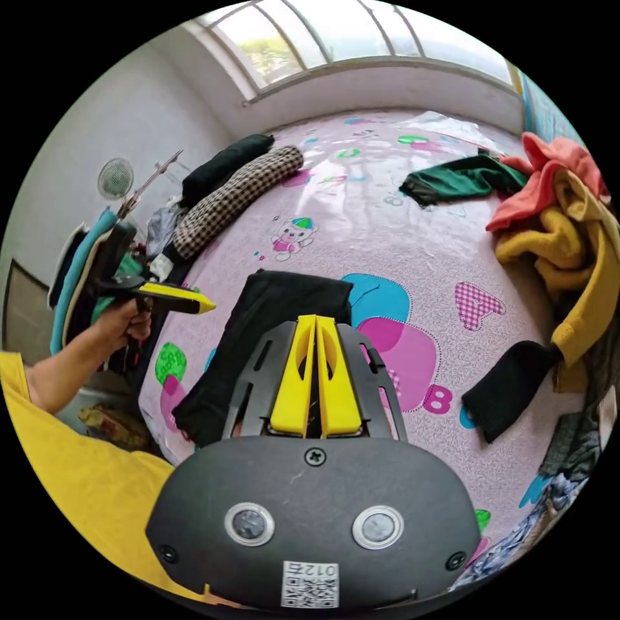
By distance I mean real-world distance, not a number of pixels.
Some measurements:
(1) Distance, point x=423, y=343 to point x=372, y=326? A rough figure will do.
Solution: ~8 centimetres
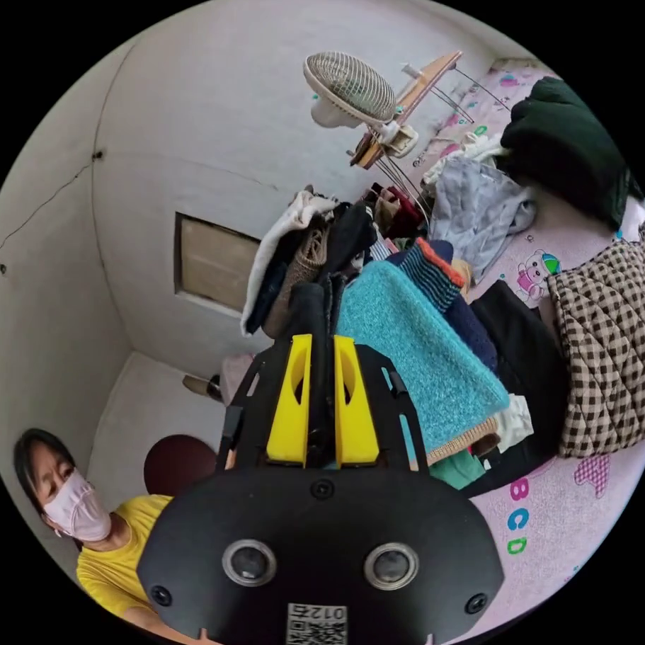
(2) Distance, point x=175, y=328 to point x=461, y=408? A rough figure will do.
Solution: ~293 centimetres
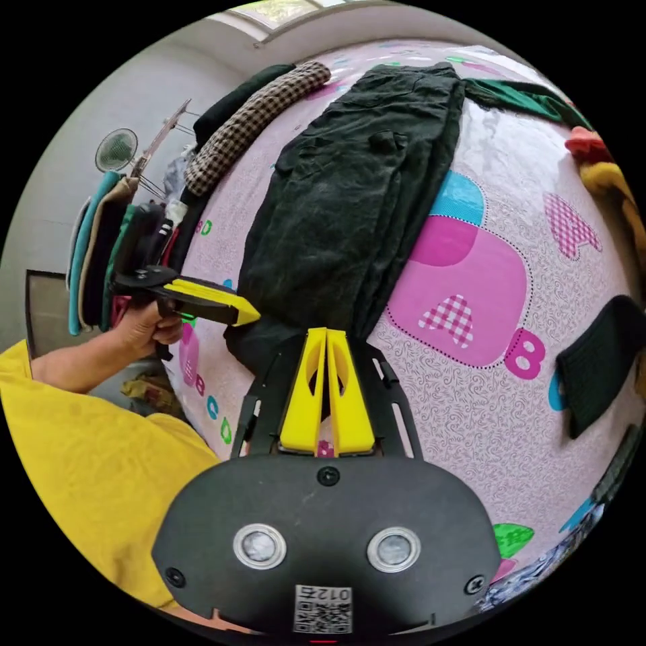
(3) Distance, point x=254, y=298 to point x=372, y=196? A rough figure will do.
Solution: ~17 centimetres
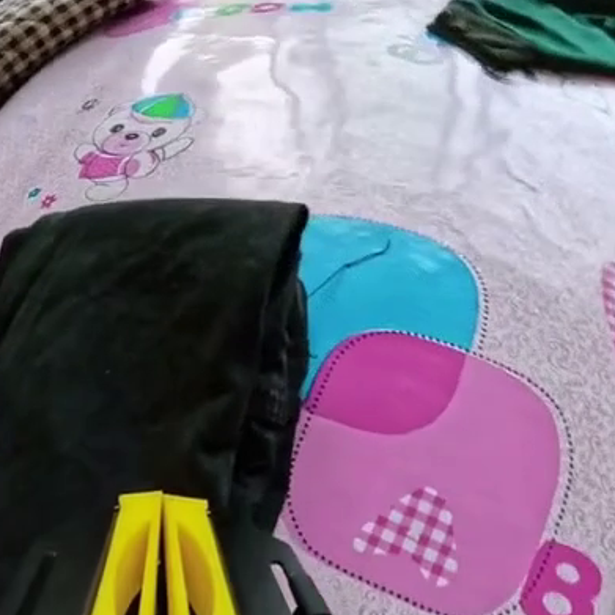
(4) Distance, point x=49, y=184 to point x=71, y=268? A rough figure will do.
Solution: ~20 centimetres
